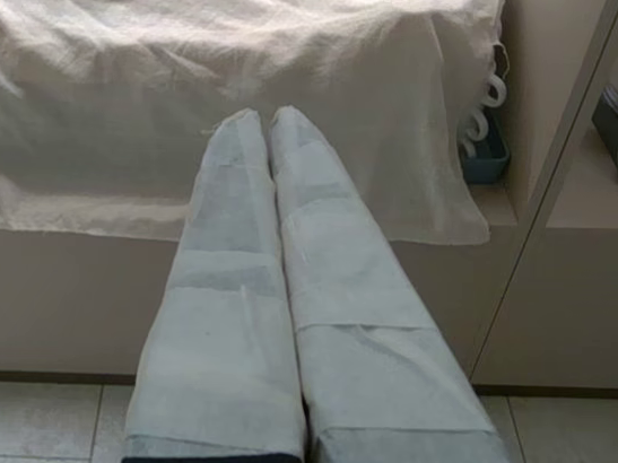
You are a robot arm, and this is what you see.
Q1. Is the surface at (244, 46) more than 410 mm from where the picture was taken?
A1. yes

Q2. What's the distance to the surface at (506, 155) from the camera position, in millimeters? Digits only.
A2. 969

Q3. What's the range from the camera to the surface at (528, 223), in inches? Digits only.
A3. 37.4

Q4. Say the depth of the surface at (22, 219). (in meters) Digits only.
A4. 0.894

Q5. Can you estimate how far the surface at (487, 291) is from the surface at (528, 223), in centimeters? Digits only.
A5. 13.8

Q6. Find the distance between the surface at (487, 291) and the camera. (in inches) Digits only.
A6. 41.3

